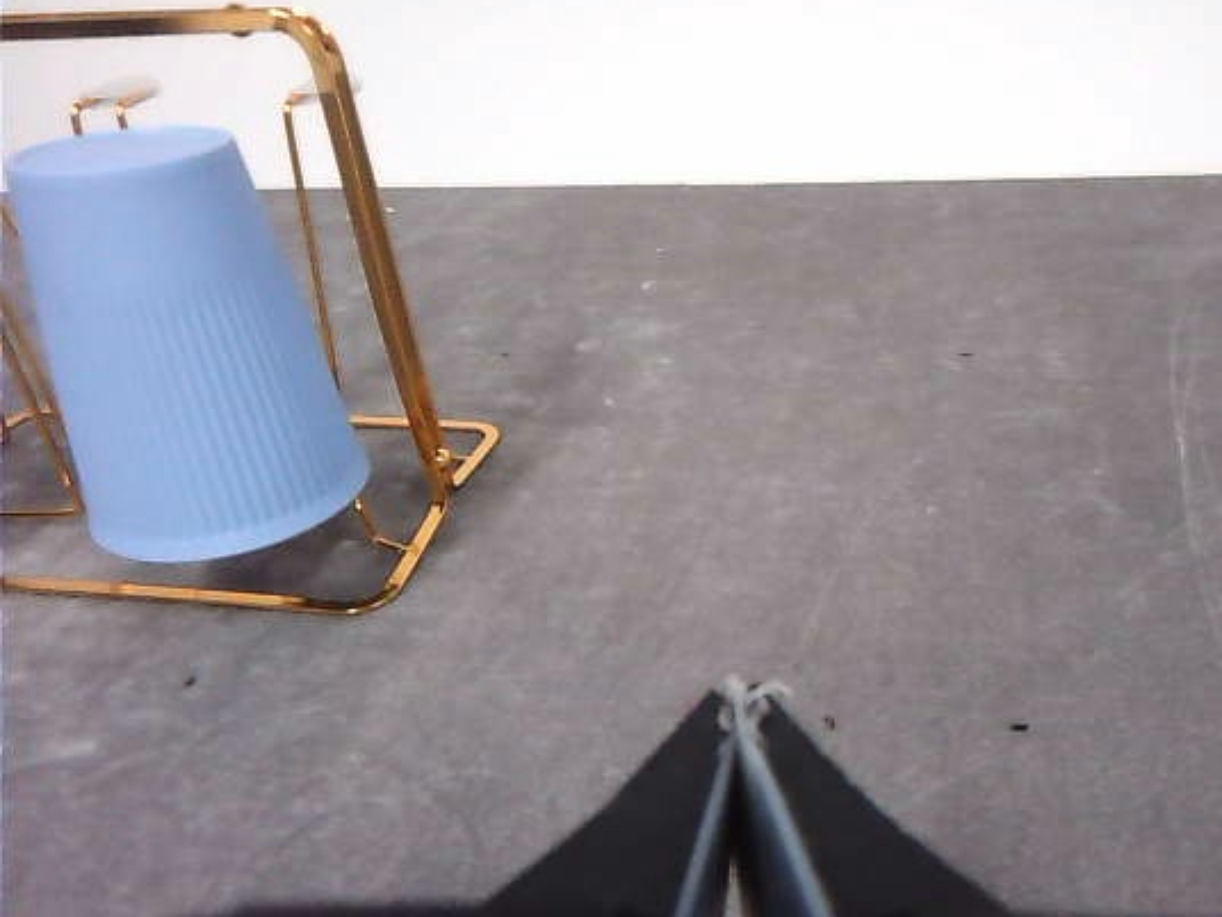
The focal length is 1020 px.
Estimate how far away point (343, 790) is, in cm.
27.7
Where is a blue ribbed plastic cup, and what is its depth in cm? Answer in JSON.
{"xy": [215, 448], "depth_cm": 28.8}
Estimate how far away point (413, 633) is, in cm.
33.2
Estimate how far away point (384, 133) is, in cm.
74.5
